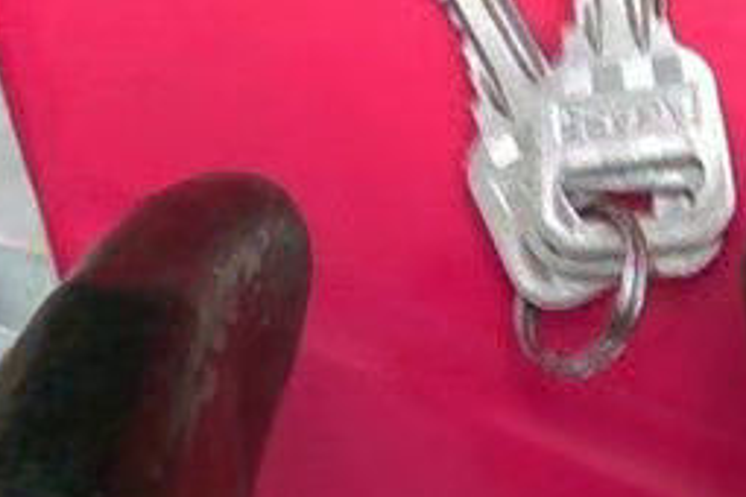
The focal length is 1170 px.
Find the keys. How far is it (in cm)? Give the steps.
Position in the image: (571, 147)
Edges: (476, 113), (704, 59)
Span in pixels = √((704 − 476)² + (113 − 59)²) = 234 px
Real span ≈ 2.4 cm
Distance from the camera = focal length × real span / span in pixels = 1170 × 2.4 / 234 = 12.0 cm
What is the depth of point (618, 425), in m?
0.12
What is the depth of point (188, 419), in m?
0.07
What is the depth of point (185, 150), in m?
0.14
